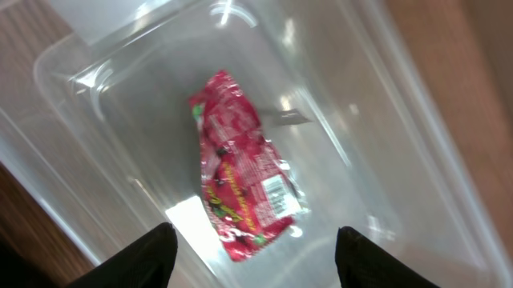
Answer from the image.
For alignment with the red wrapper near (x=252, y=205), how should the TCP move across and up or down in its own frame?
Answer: 0.003 m to the left, 0.055 m down
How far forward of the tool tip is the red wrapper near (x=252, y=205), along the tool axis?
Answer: 0.086 m
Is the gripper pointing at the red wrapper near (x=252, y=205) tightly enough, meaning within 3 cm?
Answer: No
